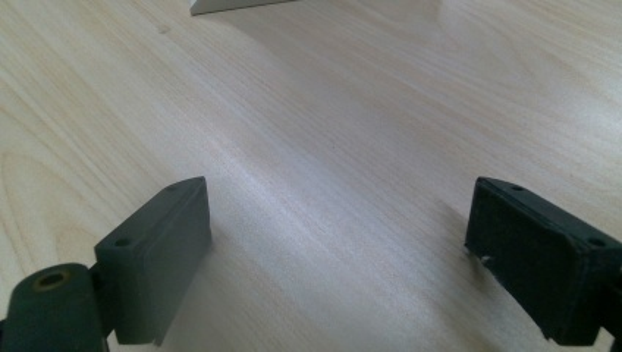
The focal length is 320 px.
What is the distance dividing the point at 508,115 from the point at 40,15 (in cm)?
22.4

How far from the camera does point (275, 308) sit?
0.308 feet

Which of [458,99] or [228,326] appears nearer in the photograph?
[228,326]

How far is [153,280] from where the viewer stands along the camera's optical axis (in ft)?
0.206

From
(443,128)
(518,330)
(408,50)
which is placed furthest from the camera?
(408,50)

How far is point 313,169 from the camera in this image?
0.116 meters

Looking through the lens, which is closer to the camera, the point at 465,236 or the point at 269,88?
the point at 465,236

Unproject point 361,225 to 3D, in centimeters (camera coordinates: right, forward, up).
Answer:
(1.7, 10.6, -1.6)

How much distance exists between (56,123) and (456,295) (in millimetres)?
159

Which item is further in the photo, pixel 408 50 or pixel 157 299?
pixel 408 50

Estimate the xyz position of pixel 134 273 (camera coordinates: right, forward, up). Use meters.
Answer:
(-0.033, 0.059, -0.018)

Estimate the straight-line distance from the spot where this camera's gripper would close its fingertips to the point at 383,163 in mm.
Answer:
22

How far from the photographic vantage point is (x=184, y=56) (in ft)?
0.474

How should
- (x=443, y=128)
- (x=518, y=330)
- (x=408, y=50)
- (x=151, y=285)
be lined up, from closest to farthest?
(x=151, y=285) < (x=518, y=330) < (x=443, y=128) < (x=408, y=50)

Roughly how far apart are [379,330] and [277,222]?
0.147 feet

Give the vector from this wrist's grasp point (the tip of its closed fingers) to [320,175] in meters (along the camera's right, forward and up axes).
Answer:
(-0.005, 0.003, 0.007)

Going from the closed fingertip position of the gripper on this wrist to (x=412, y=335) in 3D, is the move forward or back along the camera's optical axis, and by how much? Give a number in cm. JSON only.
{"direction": "back", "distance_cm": 2.2}

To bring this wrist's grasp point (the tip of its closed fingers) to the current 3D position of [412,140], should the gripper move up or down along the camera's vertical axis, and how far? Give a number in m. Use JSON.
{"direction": "up", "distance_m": 0.020}

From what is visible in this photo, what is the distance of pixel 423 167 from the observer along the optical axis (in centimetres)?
11.6

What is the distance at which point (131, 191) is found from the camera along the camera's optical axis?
0.112 m

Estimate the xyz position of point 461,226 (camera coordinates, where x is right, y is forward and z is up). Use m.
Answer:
(0.050, 0.106, -0.017)

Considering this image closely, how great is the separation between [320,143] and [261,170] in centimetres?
2.5

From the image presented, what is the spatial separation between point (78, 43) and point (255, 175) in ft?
0.375

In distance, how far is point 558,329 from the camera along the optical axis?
0.208 feet

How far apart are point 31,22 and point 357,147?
0.562 ft

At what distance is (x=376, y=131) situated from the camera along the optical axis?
0.408ft

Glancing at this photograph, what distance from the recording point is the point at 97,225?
0.106 metres
